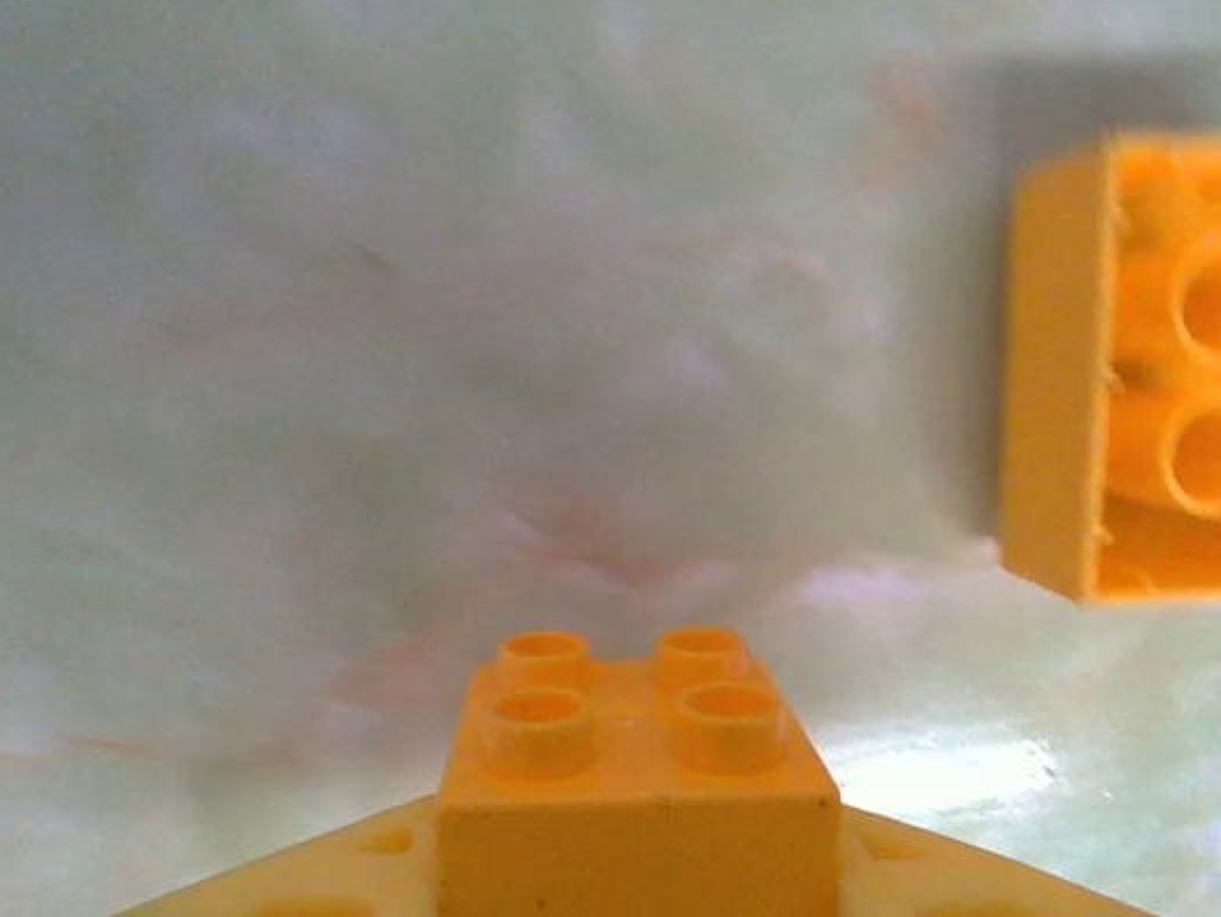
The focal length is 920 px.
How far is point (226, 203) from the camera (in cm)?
10.6
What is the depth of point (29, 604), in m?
0.111
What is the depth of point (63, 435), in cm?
10.8
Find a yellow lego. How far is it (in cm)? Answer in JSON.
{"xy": [634, 878], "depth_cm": 7.2}
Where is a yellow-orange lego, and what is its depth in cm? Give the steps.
Position in the image: (1191, 270)
Opposite edges: (1179, 600), (1195, 138)
Size in pixels = √((1195 − 1179)² + (600 − 138)²) = 462 px
Physical size ≈ 4.7 cm
Distance = focal length × physical size ÷ size in pixels = 920 × 4.7 ÷ 462 = 9.4 cm
